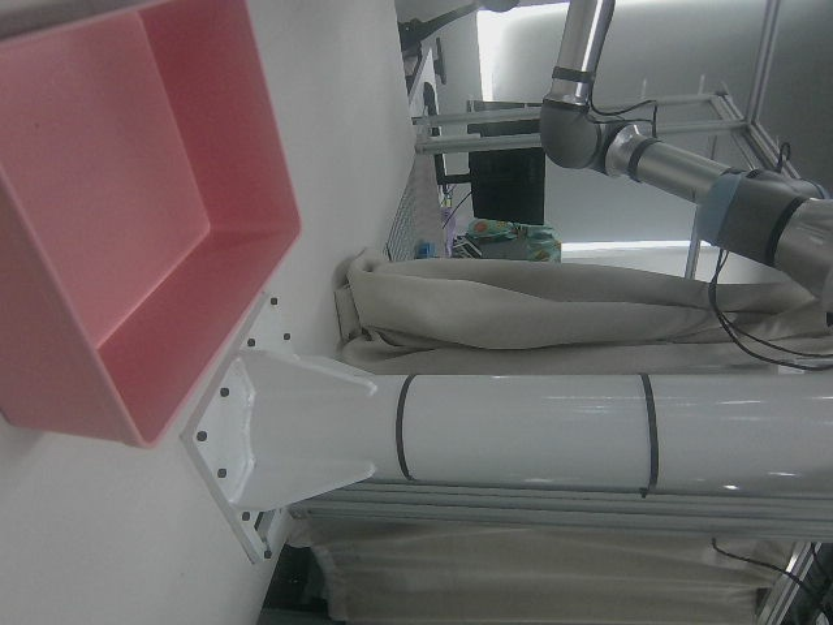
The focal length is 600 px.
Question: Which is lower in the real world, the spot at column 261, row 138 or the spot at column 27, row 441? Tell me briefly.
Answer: It's the spot at column 27, row 441.

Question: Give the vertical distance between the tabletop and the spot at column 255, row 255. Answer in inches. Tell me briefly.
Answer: Its height is 2.8 in.

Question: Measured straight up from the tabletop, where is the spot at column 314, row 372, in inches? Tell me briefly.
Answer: Its height is 3.8 in.

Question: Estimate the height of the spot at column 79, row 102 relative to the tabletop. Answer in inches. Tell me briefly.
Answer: It's 0.0 in up.

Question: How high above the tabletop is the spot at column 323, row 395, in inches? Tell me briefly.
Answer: It's 4.0 in up.

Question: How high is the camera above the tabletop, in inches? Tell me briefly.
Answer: The camera is at 13.4 in.

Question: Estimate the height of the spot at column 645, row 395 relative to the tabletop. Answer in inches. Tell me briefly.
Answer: It's 17.7 in up.

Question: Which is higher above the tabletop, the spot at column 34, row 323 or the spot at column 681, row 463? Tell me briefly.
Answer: It's the spot at column 681, row 463.

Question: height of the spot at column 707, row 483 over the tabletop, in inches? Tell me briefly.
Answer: It's 20.0 in up.

